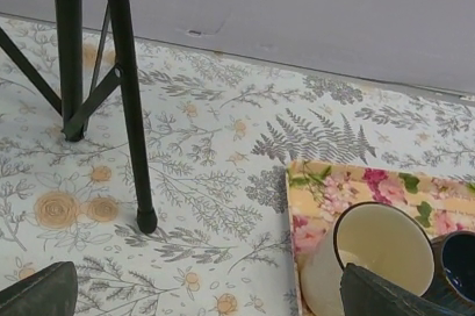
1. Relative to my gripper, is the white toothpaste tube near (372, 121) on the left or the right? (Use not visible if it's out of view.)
not visible
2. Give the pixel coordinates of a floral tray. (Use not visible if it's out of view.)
(316, 187)
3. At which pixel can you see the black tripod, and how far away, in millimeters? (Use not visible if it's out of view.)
(66, 42), 346 millimeters
